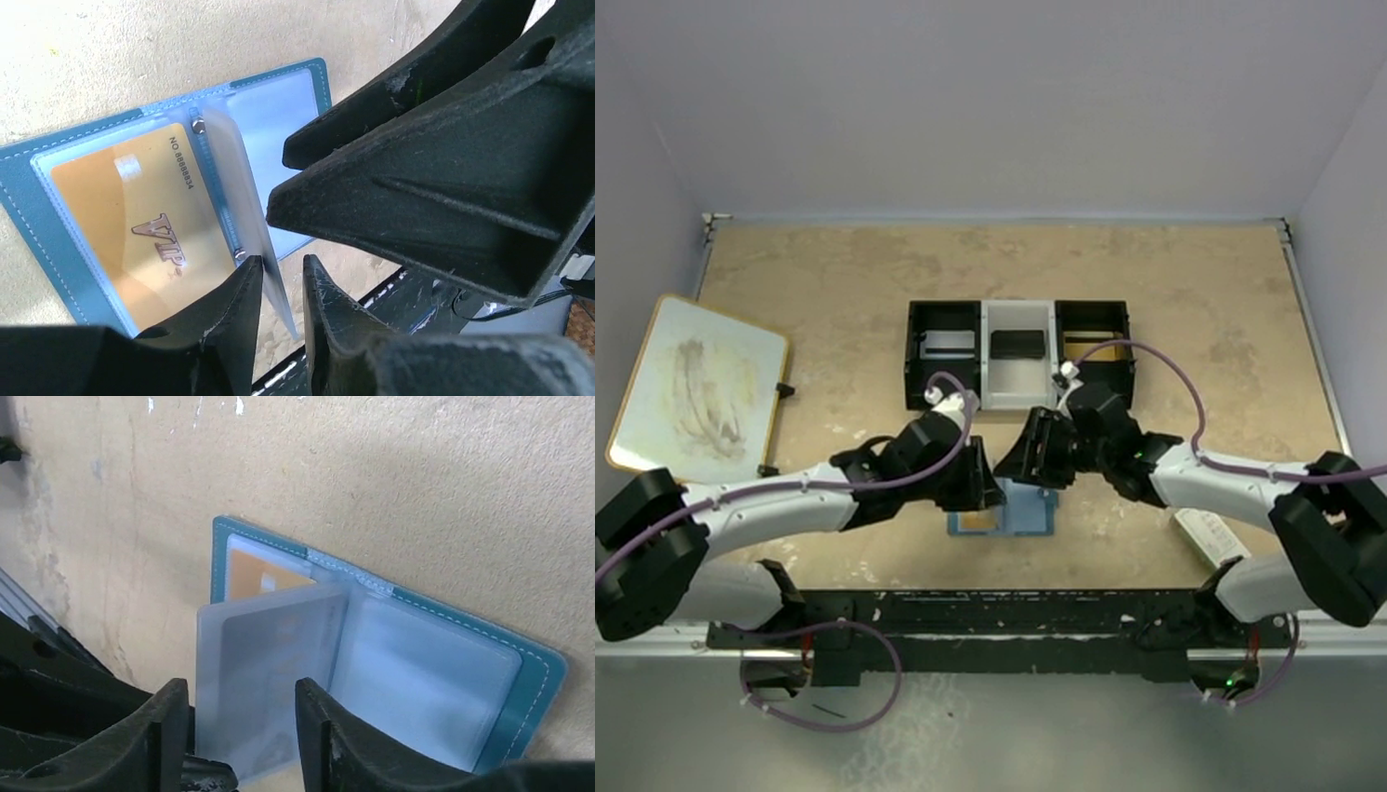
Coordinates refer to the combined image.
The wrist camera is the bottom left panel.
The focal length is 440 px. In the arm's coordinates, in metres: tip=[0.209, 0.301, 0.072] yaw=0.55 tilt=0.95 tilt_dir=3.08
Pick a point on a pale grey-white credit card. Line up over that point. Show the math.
Pale grey-white credit card: at (282, 645)
Spot straight below the gripper: (299, 660)
Gap right in the picture ≈ -0.003 m
Gap up in the picture ≈ 0.007 m
Picture right, in the arm's axes = (cos(yaw), sin(yaw)) = (cos(0.55), sin(0.55)) = (0.853, 0.523)
Picture up, in the arm's axes = (-sin(yaw), cos(yaw)) = (-0.523, 0.853)
Move = gap right × picture right + gap up × picture up = -0.003 × (0.853, 0.523) + 0.007 × (-0.523, 0.853) = (-0.006, 0.004) m
Target = tip + move = (0.209, 0.301) + (-0.006, 0.004) = (0.203, 0.305) m
Length of the move = √((-0.006)² + 0.004²) = 0.007 m
Lined up before moving (within 0.02 m)? 0.007 < 0.02, so yes
